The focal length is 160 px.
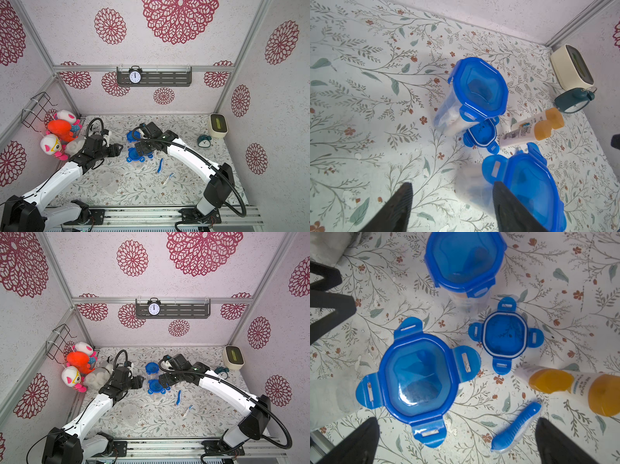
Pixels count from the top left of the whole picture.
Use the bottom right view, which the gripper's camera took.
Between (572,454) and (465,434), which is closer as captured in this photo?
(572,454)

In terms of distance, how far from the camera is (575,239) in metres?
0.302

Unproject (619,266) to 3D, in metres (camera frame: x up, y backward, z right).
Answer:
(0.138, -0.293, 0.276)

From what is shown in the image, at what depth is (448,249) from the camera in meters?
0.169

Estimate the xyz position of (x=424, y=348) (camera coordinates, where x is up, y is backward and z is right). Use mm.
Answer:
(0, -164, -43)

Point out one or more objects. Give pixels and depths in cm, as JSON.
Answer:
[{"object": "loose lid", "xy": [505, 338], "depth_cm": 30.1}]

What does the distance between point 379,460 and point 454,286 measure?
33.4 cm

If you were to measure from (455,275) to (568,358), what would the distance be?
244mm

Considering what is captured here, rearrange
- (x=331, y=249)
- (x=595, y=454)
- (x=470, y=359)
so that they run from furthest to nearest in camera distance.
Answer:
(x=331, y=249) → (x=595, y=454) → (x=470, y=359)

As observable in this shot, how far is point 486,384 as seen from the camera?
30.1 centimetres

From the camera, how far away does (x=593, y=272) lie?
29.6 cm

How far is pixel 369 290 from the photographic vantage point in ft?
1.105

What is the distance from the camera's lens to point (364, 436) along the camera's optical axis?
8.3cm

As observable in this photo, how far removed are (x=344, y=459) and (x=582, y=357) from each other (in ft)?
1.108

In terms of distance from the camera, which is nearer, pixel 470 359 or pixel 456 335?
pixel 470 359

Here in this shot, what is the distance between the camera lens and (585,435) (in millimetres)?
282

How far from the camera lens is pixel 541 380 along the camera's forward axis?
178 millimetres

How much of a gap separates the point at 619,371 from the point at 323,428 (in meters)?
0.561
